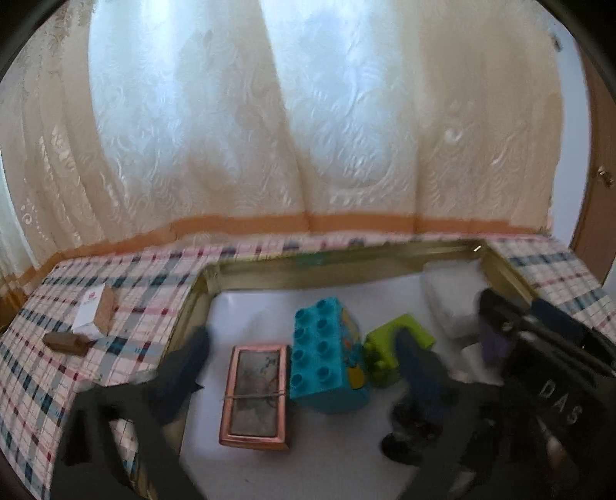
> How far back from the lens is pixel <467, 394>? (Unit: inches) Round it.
Approximately 2 in.
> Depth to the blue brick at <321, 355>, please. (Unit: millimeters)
Roughly 116 mm.
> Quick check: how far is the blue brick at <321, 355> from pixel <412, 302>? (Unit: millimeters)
approx 124 mm
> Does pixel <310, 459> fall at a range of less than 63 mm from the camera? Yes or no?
No
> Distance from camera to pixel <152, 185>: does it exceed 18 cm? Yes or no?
Yes
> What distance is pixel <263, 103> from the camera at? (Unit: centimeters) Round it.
21 cm from the camera.
